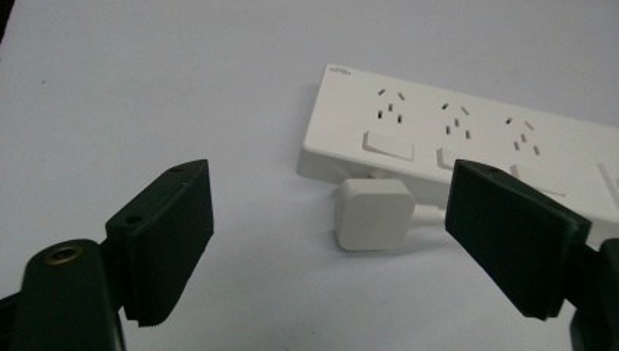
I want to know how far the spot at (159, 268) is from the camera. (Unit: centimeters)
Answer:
approx. 7.1 cm
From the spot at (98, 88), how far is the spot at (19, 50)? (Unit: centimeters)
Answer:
approx. 7.3 cm
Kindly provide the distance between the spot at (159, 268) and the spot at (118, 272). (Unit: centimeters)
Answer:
approx. 0.8 cm
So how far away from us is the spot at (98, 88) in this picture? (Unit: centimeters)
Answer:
approx. 21.9 cm
